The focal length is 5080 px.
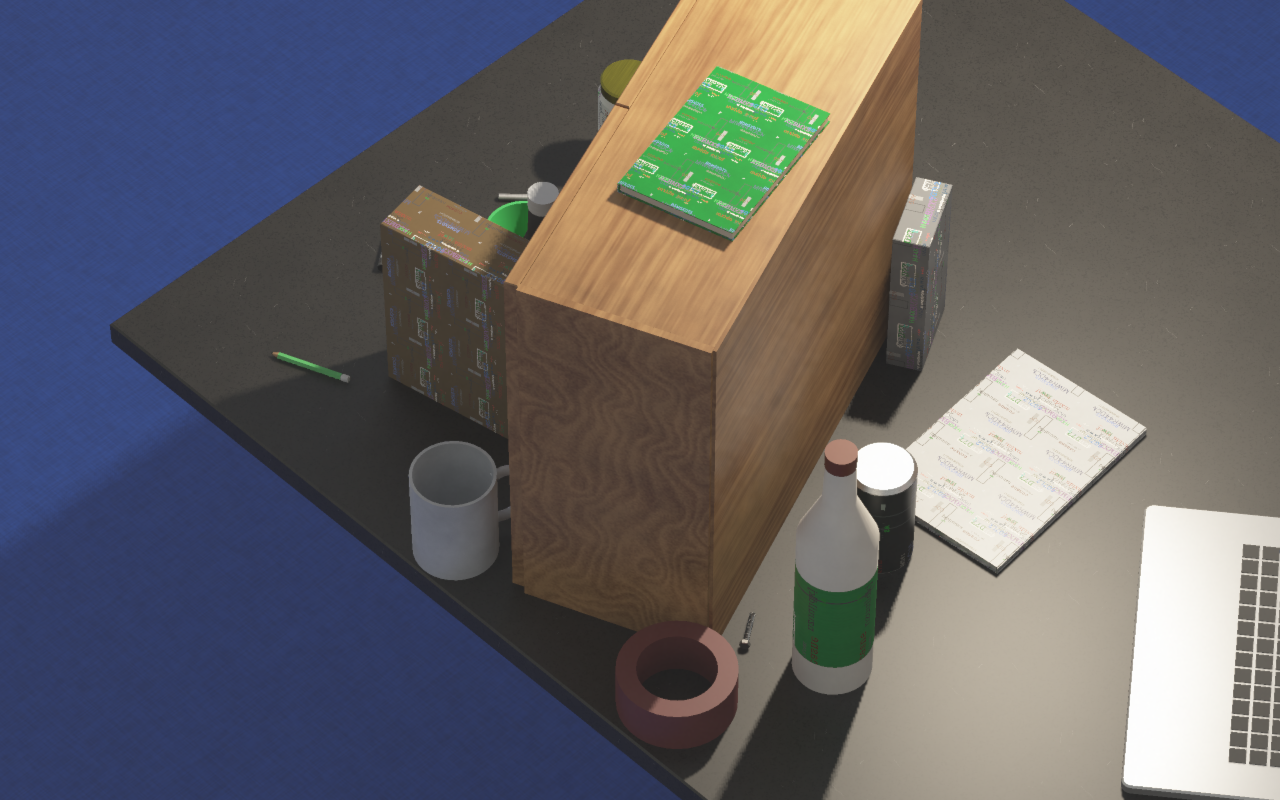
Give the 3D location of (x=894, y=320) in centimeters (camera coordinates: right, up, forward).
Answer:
(24.9, 7.8, 496.0)

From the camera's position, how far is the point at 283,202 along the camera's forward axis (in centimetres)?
643.7

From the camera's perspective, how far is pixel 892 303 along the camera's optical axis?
4.943 meters

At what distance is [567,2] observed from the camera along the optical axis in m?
6.679

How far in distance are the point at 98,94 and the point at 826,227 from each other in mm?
2093

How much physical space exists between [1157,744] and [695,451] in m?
0.521

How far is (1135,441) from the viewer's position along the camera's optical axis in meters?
4.936

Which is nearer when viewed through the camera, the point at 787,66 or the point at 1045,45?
the point at 787,66

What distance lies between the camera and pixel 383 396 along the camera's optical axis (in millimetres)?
4982

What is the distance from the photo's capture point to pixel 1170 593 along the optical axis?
4.800 m

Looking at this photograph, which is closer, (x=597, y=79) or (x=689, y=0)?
(x=689, y=0)

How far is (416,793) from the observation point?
19.073 ft

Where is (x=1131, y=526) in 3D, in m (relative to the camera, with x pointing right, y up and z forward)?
(0.472, -0.121, 4.870)

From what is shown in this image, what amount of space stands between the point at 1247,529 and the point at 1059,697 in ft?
0.893

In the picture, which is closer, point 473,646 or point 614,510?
point 614,510

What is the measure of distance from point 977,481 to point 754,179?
1.570ft

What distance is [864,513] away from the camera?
4.593 metres
